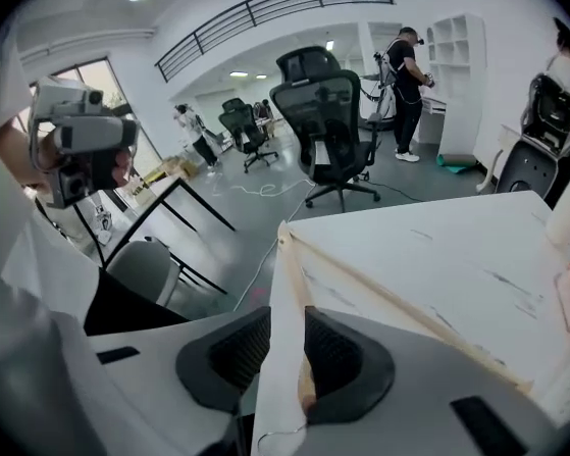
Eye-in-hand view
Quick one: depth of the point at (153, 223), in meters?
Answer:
2.431 m or so.
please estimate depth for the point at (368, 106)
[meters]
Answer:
Around 2.190 m.
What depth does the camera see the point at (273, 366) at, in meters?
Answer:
About 0.137 m from the camera.
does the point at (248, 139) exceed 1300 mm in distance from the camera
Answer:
Yep
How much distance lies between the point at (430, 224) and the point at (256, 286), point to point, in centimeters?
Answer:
Approximately 104.0 cm.
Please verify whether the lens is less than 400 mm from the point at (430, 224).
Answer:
Yep
